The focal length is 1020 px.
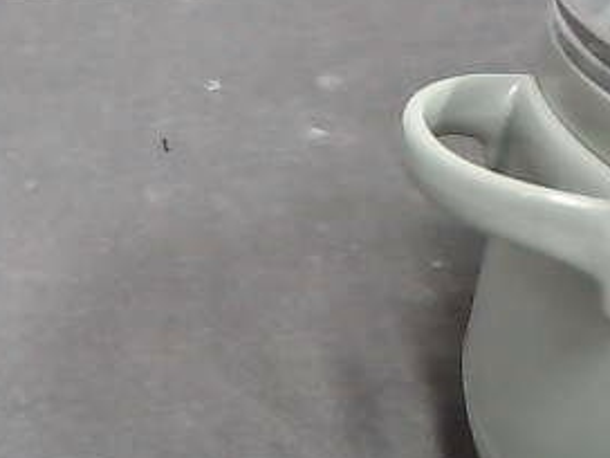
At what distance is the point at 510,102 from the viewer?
0.257 m

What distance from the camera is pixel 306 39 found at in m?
0.659

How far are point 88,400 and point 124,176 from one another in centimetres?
17.2

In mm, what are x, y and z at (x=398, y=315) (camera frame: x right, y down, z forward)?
(35, 33, 391)

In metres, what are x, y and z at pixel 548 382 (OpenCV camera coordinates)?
(0.055, 0.036, 0.241)

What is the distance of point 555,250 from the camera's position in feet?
0.675

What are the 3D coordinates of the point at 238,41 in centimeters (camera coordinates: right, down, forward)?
(-4.2, -11.7, 65.7)

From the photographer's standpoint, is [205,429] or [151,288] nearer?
[205,429]

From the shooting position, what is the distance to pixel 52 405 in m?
0.331

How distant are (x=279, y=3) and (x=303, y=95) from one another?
6.55 inches

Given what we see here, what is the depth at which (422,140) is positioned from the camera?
22.5 centimetres

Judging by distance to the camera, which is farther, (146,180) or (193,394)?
(146,180)

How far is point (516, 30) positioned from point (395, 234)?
0.282 meters

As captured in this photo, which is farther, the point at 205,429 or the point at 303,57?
the point at 303,57

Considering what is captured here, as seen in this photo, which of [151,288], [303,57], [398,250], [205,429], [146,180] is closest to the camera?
[205,429]

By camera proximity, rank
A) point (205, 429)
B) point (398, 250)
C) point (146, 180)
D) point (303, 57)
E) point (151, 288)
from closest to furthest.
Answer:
point (205, 429)
point (151, 288)
point (398, 250)
point (146, 180)
point (303, 57)

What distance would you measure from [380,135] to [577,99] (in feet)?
0.998

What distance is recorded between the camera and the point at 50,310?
0.380m

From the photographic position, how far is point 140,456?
1.021ft

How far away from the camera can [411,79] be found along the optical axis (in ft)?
1.986

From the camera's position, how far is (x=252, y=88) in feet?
1.930

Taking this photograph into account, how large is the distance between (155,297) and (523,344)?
0.180m

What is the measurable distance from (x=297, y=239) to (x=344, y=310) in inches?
2.28
